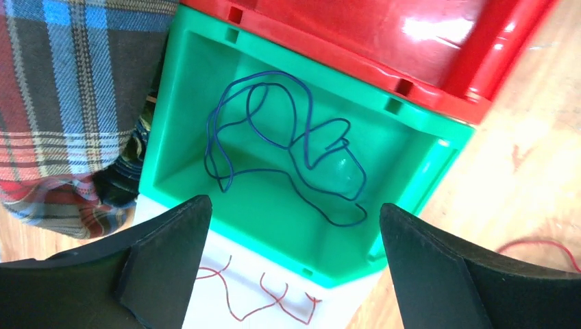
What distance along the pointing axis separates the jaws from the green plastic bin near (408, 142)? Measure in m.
0.069 meters
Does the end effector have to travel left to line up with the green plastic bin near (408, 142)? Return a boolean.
False
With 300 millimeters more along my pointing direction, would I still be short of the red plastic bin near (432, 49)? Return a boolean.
False
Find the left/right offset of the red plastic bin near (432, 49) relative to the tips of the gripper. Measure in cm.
Right by 9.0 centimeters
